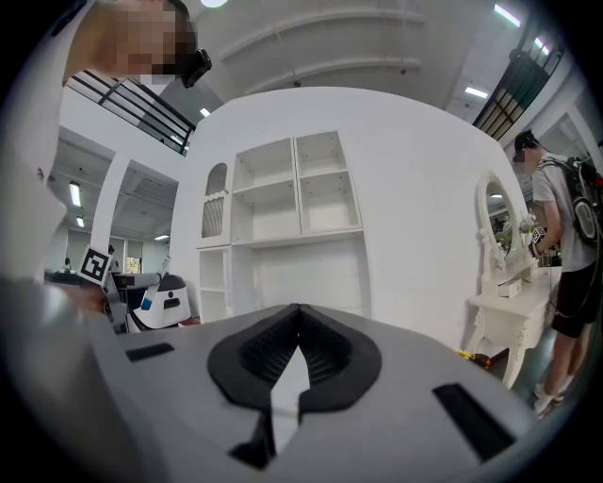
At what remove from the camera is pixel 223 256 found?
1.01m

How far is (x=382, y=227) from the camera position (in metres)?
0.80

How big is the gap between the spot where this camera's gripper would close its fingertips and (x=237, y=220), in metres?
0.83

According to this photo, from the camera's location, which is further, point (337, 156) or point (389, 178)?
point (337, 156)

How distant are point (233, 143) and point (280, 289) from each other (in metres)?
1.53

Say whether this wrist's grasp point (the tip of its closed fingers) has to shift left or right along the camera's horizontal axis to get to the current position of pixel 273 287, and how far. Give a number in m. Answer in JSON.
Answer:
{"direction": "left", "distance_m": 0.179}

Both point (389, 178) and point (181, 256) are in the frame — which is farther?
point (181, 256)

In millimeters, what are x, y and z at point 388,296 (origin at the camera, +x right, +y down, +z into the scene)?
(526, 358, 734)

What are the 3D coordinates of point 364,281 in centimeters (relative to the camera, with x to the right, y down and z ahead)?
(39.0, 27.5, 80.7)

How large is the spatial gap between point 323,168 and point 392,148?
549 mm

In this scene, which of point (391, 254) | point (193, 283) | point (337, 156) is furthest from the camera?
point (193, 283)

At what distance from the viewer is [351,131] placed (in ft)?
3.11

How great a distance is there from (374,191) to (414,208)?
0.926ft

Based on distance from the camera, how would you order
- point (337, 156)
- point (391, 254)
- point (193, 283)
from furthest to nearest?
point (193, 283) > point (337, 156) > point (391, 254)

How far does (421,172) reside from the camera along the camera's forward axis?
768 millimetres

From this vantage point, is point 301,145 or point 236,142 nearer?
point 301,145

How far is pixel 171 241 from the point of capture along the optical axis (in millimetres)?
1447

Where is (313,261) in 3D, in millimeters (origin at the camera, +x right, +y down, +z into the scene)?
(82, 161, 903)

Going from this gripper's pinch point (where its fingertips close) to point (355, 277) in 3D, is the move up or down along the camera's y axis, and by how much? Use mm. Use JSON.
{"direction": "down", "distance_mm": 200}

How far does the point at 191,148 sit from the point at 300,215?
230.5 cm

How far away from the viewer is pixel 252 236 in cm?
98.5

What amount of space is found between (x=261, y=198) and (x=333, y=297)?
79.5 centimetres

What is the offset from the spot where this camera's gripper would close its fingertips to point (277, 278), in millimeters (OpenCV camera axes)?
(-151, 235, 838)

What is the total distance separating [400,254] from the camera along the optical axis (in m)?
0.75

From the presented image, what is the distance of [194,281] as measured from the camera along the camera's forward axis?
1.19 m

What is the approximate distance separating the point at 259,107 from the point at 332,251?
185.3cm

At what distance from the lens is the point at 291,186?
2.634 feet
